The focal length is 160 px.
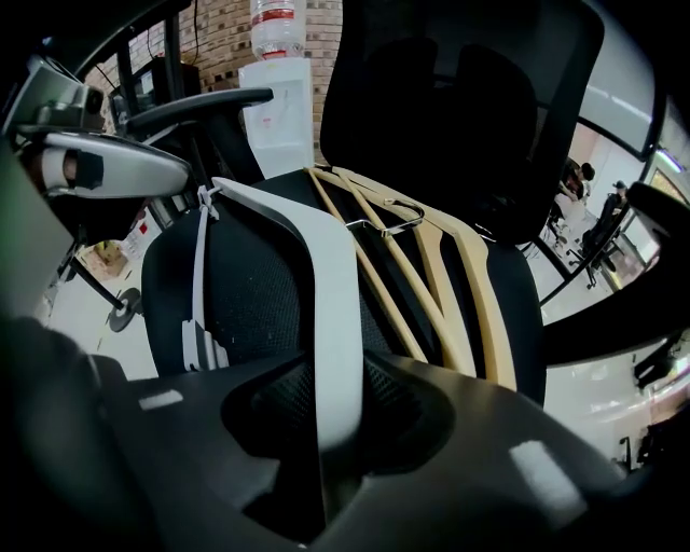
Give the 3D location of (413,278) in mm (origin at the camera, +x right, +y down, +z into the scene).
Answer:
(54, 5, 119)

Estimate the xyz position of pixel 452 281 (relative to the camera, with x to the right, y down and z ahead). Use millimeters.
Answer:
(105, 10, 139)

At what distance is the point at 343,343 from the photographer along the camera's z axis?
0.090m

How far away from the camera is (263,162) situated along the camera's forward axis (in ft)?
2.021

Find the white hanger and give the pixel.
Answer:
(322, 270)

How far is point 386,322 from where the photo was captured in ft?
0.365

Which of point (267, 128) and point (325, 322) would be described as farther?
point (267, 128)

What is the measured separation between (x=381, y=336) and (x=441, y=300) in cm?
5.5

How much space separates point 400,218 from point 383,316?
130 millimetres

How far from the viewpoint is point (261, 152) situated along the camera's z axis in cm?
58.7

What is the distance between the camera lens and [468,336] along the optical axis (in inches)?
4.09

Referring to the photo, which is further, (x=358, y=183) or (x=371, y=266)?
(x=358, y=183)

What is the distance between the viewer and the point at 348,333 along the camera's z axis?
0.093 metres

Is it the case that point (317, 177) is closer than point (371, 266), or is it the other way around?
point (371, 266)

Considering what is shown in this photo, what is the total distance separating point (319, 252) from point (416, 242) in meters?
0.117

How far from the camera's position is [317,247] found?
117 millimetres

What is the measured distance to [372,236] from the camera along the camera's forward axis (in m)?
0.162

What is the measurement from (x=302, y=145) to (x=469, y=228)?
29.51 inches
